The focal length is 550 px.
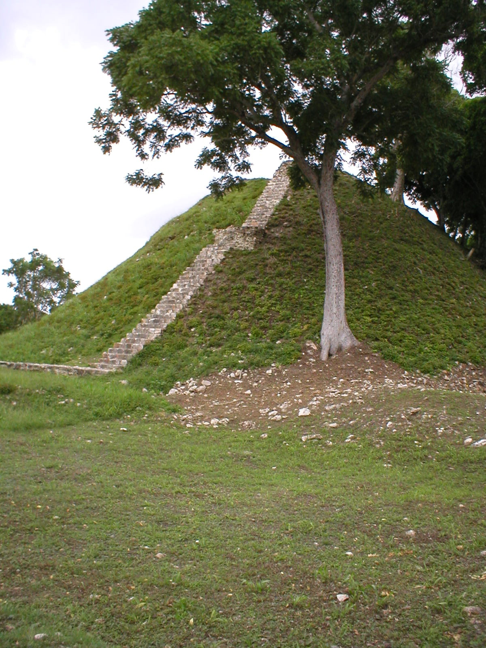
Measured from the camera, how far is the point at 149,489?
6.09 meters

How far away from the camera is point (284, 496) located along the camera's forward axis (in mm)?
6004

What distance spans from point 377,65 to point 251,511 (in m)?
11.3

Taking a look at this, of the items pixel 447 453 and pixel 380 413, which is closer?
pixel 447 453

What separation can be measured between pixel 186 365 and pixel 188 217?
999 cm

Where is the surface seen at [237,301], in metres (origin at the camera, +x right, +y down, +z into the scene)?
(-0.14, -0.61, 14.75)

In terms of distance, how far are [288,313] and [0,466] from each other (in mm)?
8571

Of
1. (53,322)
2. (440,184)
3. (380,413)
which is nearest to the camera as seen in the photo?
(380,413)

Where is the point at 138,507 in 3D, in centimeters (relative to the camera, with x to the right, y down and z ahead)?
(-104, 183, 550)

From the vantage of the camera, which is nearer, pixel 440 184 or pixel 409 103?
pixel 409 103

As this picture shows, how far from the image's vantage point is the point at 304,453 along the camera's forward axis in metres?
7.82

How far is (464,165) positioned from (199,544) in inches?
837

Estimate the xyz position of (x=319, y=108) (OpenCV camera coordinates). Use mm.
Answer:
(1712, -4836, 12383)

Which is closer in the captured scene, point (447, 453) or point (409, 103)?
point (447, 453)

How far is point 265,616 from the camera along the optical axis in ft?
12.0

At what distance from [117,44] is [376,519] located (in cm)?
1134

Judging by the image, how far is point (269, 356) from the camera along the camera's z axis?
12.4 meters

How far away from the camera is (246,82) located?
12227 mm

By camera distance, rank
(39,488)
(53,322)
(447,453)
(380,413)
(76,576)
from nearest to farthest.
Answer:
(76,576), (39,488), (447,453), (380,413), (53,322)

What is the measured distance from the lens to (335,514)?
5359 millimetres

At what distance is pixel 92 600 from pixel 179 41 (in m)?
9.46

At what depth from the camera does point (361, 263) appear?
16.1m

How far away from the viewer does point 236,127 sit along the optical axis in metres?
13.7
